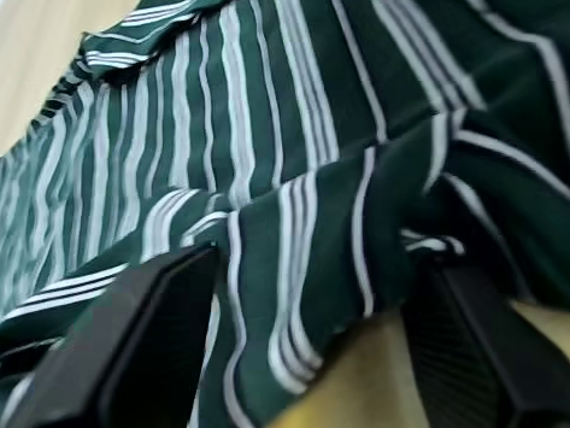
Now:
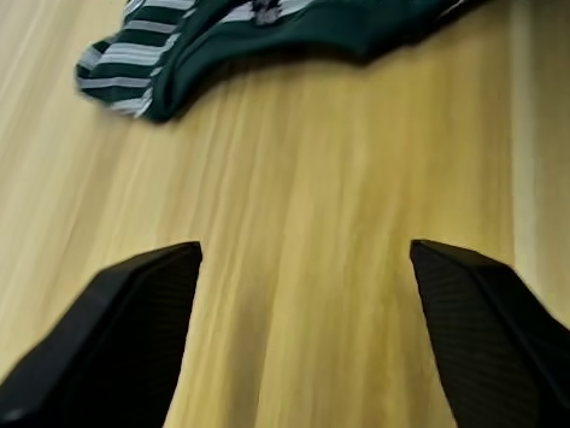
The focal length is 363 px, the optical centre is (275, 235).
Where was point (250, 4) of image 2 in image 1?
moved
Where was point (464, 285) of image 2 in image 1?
on the gripper
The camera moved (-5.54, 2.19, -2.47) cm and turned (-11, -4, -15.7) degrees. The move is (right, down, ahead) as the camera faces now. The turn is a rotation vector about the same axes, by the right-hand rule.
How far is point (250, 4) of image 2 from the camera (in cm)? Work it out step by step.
In image 1: it moved, so can't triangulate
Depth ≈ 19.9 cm
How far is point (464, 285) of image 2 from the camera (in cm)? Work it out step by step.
In image 1: it moves with the camera, so can't triangulate
Depth ≈ 7.0 cm
